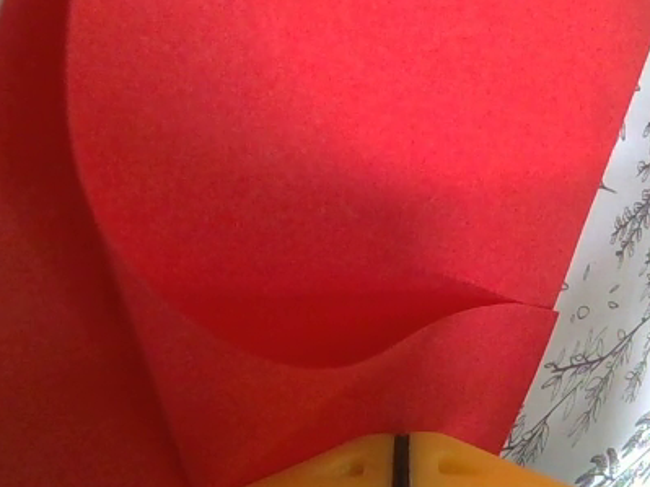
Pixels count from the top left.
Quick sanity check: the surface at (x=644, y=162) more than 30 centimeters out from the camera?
no

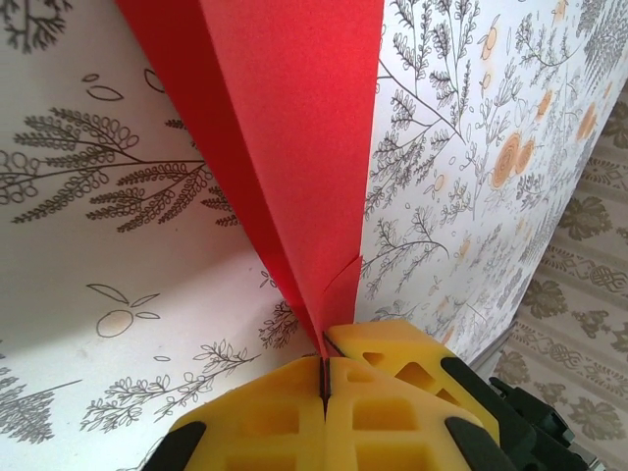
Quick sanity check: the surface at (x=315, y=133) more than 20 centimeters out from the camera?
no

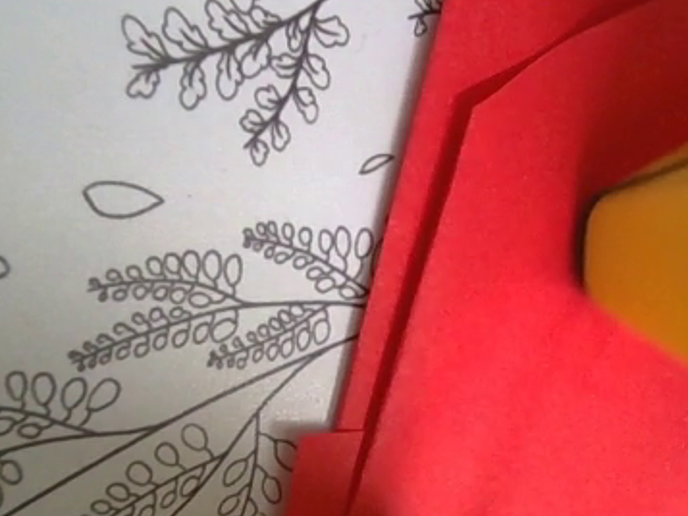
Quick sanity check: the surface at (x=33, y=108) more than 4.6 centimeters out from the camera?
yes

